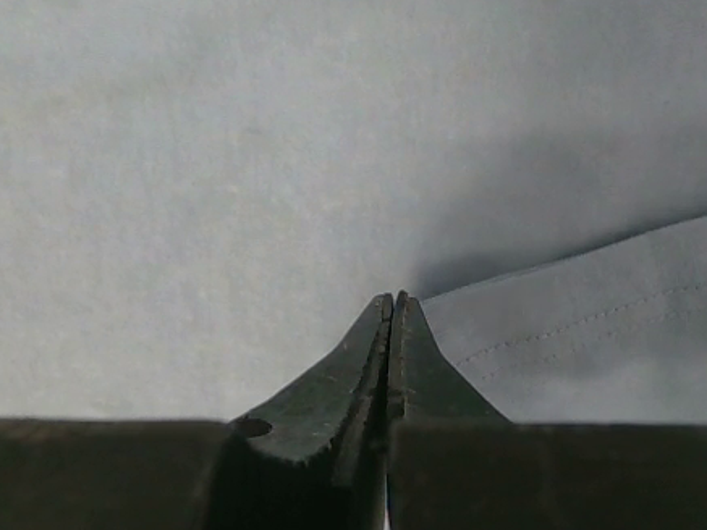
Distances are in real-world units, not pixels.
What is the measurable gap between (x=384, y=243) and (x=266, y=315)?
3.8 centimetres

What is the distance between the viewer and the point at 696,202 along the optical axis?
0.486 feet

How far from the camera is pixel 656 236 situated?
0.496 feet

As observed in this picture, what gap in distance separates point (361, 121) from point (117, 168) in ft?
0.207

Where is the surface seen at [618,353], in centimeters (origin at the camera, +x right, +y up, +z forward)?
(6.9, -2.3, 16.1)

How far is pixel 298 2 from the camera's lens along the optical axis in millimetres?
146

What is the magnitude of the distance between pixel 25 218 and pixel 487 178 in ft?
0.393

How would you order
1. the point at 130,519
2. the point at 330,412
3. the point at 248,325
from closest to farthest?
the point at 130,519, the point at 330,412, the point at 248,325

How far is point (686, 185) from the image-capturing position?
0.483ft

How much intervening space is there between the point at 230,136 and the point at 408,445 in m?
0.135

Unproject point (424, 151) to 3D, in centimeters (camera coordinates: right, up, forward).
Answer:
(1.7, 2.8, 15.3)

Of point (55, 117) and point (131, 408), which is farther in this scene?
point (131, 408)

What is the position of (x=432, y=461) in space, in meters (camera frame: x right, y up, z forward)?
(0.004, -0.010, 0.033)

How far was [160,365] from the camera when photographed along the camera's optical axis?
183 millimetres

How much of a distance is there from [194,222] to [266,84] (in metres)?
0.040

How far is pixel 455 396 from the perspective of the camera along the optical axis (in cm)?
8.8

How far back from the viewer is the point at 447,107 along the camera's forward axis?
0.149 metres

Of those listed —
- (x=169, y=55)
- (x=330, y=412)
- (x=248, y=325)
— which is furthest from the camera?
(x=248, y=325)

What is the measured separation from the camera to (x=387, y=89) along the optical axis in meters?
0.150

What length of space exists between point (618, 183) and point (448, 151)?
4.2 centimetres

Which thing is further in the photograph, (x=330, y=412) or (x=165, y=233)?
(x=165, y=233)

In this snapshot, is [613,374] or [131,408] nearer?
[613,374]

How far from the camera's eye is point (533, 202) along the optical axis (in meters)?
0.154
